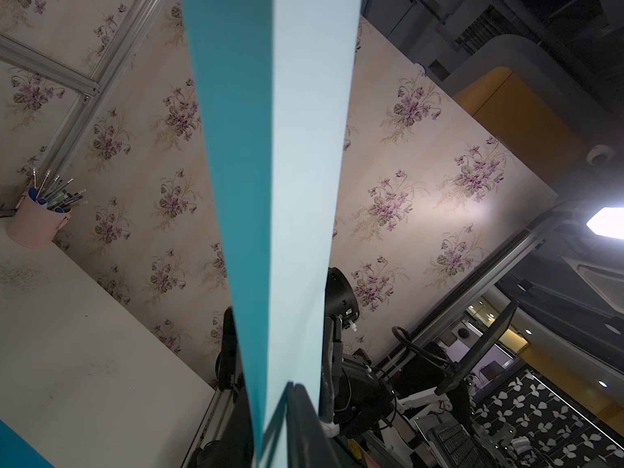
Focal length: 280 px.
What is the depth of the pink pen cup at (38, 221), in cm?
73.2
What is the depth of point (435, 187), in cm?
68.2
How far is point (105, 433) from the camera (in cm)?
51.8
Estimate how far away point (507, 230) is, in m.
0.67
